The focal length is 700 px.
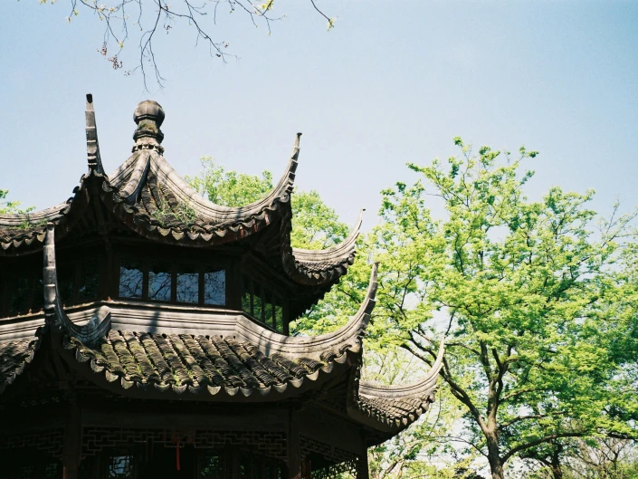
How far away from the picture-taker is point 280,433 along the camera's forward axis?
8.59 metres

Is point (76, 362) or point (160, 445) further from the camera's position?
point (160, 445)

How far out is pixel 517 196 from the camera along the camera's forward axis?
2451cm

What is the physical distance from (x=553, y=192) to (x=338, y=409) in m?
18.3

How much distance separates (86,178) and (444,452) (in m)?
19.9

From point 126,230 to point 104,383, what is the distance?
2.57m

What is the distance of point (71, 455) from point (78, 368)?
1.37 meters

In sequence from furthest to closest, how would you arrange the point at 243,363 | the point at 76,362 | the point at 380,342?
the point at 380,342
the point at 243,363
the point at 76,362

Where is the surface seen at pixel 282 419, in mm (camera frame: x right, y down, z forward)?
(-449, 2234, 8622)

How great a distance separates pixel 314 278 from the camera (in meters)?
11.2

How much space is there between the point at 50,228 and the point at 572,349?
17275 mm

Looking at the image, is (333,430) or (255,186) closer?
(333,430)

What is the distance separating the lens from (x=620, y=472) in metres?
28.4

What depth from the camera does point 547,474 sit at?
2870 cm

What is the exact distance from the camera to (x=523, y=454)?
2723 cm

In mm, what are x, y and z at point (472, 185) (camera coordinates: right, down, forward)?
(5325, -1879, 24094)

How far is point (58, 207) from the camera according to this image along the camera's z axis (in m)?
10.2

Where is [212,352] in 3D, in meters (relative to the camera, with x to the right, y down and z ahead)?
(-1.34, 1.42, 8.71)

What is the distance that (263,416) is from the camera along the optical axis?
337 inches

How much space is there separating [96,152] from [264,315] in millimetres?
3864

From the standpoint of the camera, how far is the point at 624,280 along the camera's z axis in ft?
80.8

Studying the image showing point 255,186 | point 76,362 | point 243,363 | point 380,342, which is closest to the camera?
point 76,362
